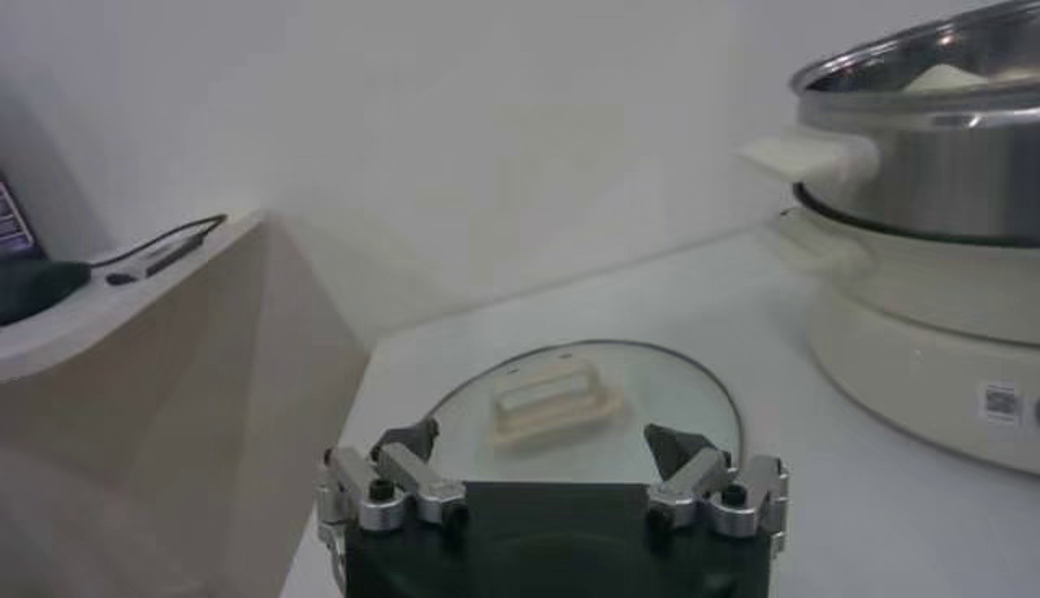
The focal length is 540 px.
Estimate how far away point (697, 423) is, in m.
0.41
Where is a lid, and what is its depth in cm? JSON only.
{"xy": [543, 423], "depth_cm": 40.5}
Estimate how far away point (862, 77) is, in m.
0.39
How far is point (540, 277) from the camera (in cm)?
68.8
